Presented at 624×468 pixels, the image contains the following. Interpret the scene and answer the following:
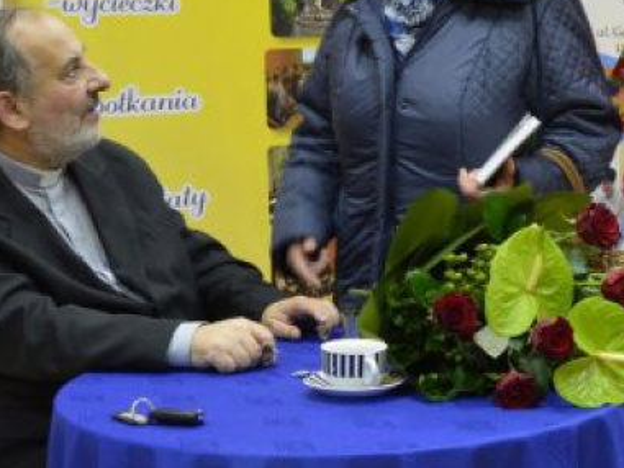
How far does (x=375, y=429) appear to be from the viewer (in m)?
1.95

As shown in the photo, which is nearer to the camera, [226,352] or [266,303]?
[226,352]

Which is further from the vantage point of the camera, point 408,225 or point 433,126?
point 433,126

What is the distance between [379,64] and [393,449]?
1.01m

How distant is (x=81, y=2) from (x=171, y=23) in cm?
22

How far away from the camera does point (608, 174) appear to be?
9.21 feet

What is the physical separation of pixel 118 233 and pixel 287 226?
30cm

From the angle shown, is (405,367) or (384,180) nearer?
(405,367)

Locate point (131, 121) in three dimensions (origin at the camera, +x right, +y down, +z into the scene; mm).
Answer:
(-386, -244, 3648)

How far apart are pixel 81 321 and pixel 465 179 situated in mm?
600

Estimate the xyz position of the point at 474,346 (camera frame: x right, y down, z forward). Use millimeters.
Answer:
(207, 144, 2092)

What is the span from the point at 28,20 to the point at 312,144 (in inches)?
22.2

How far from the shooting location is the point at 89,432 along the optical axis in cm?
204

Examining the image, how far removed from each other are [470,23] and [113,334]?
0.80m

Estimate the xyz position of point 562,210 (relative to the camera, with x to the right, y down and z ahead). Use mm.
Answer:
(346, -33, 2247)

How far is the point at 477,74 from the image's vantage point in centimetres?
268

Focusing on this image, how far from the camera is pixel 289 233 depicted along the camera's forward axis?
2.83 m

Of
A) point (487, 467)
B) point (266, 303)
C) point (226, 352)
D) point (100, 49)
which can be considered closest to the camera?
point (487, 467)

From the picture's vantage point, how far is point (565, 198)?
225 cm

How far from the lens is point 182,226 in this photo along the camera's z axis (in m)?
2.88

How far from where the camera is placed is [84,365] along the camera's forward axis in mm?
2381

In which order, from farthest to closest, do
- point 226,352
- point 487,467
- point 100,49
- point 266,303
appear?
point 100,49 > point 266,303 > point 226,352 > point 487,467

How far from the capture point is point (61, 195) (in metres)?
2.70
